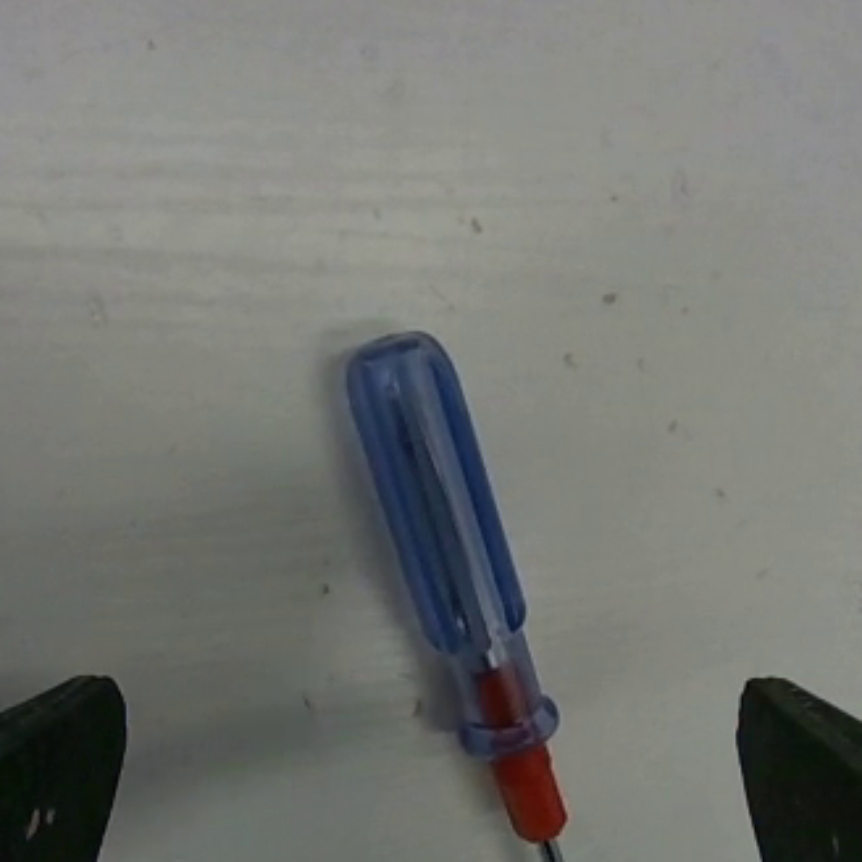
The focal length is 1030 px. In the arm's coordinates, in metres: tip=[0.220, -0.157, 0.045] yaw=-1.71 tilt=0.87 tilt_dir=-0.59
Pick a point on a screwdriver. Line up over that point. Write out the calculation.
Screwdriver: pixel (403, 387)
Going straight down, the gripper lands at: (318, 646)
Gap right in the picture ≈ 0.012 m
Gap up in the picture ≈ 0.046 m
Picture right, in the arm's axes = (cos(yaw), sin(yaw)) = (cos(-1.71), sin(-1.71)) = (-0.139, -0.990)
Picture up, in the arm's axes = (-sin(yaw), cos(yaw)) = (0.990, -0.139)
Move = gap right × picture right + gap up × picture up = 0.012 × (-0.139, -0.990) + 0.046 × (0.990, -0.139) = (0.044, -0.018) m
Goal = tip + move = (0.220, -0.157) + (0.044, -0.018) = (0.264, -0.175) m
Length of the move = √(0.044² + (-0.018)²) = 0.048 m
Lined up before moving (within 0.02 m)? 0.048 ≥ 0.02, so no
